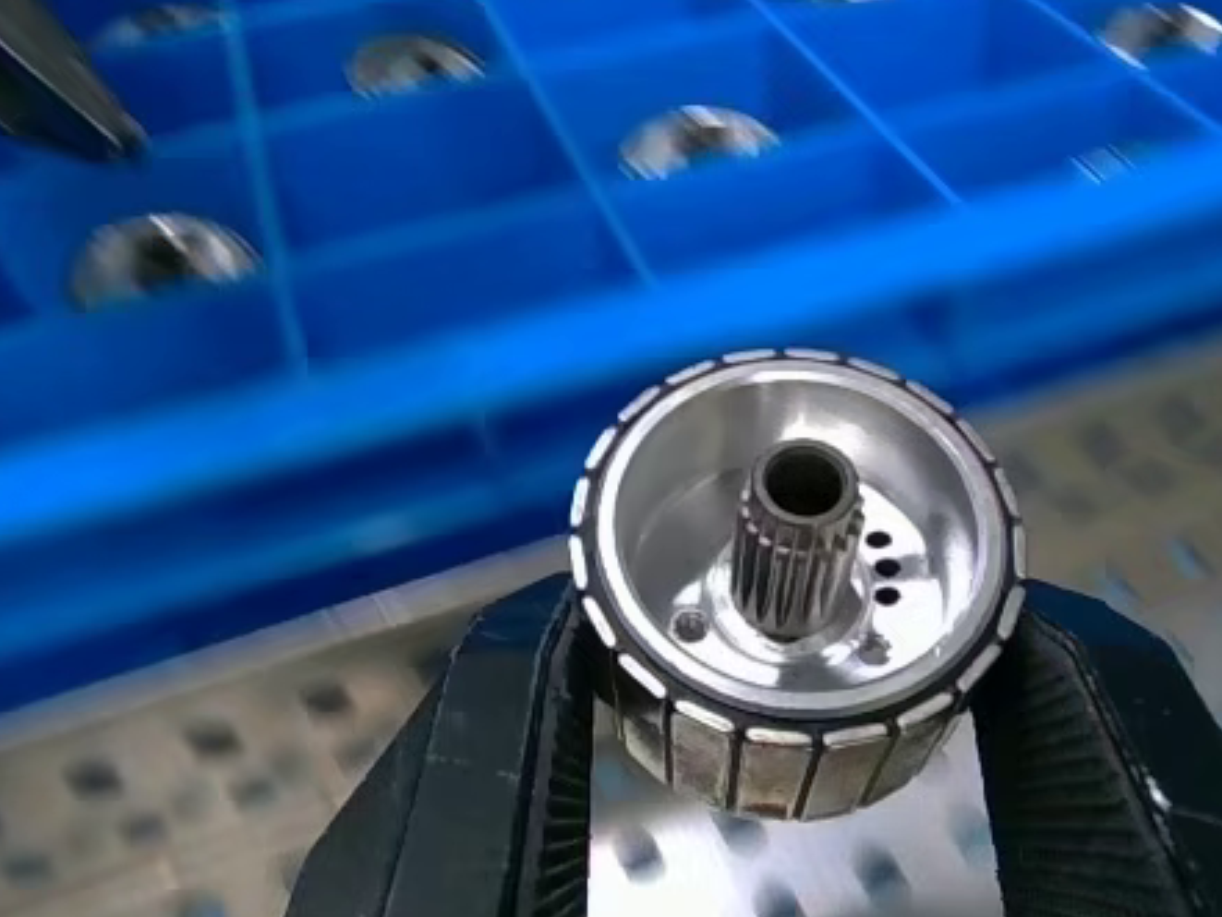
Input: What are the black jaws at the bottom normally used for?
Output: Gripping and holding objects.
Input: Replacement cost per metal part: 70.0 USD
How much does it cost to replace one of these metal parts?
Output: Replacing one metal part costs 70.0 USD.
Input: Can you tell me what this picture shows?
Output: A black gripper holds a round, hollow metal part with a splined shaft in its centre, in front of a blue divided bin with more metal parts in its compartments.
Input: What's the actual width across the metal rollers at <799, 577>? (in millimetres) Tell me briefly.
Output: Best guess: 35 mm.
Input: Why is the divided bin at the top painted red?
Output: It's blue, not red.
